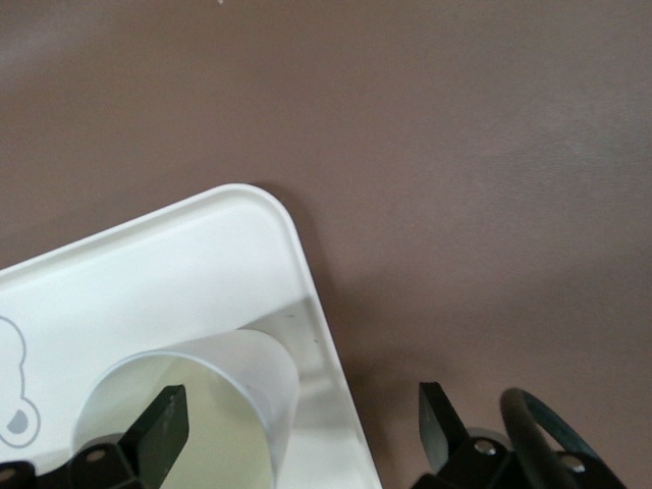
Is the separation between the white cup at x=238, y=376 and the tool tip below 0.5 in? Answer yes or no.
no
